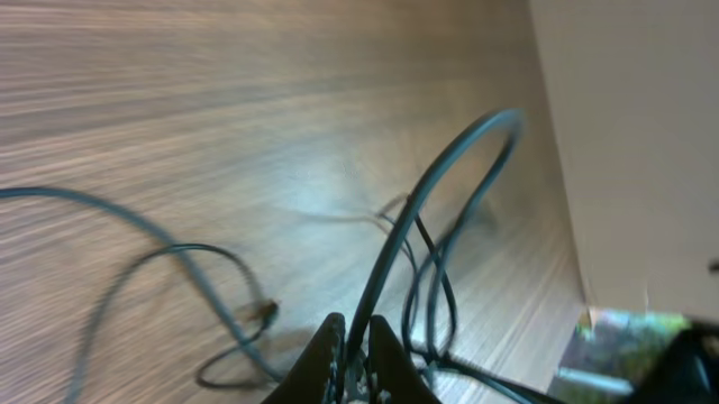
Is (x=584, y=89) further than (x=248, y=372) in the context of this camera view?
Yes

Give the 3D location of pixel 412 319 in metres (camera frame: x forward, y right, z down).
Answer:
(0.378, 0.055, 0.121)

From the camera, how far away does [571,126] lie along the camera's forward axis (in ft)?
2.34

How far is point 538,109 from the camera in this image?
0.68m

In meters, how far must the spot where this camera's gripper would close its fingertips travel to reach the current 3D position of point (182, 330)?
0.17

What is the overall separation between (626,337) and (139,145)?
8.136 feet

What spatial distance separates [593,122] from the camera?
68.5 centimetres

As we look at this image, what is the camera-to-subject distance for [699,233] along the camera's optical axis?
2.070 ft

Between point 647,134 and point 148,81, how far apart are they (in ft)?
2.50

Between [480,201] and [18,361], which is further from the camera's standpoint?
[480,201]

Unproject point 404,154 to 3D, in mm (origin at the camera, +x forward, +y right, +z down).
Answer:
(388, 48, -52)

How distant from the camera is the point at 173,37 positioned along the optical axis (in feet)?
0.76

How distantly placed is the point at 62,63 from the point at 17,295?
0.395ft

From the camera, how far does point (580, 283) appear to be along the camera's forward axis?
0.78 meters

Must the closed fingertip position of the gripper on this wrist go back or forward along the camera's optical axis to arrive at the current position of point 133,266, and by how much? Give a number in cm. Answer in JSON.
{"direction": "forward", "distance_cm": 11.2}

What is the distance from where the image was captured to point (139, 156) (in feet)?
0.70

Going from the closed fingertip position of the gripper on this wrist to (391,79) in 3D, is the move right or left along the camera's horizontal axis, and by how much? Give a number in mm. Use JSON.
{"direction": "right", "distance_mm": 34}

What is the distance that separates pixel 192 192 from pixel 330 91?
151 mm

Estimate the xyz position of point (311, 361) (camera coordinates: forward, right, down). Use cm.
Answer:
(6.7, -0.9, 2.9)

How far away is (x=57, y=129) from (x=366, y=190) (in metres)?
0.23

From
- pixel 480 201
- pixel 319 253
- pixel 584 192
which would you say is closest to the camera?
pixel 319 253

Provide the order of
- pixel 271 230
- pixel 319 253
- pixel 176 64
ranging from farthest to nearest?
pixel 319 253 → pixel 271 230 → pixel 176 64

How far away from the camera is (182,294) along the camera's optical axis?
0.737 feet

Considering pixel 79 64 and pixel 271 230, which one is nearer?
pixel 79 64

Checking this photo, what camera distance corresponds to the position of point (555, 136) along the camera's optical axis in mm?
732

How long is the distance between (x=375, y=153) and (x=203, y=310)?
0.674 ft

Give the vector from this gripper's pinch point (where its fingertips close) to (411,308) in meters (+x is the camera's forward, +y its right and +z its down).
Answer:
(0.282, 0.054, 0.075)
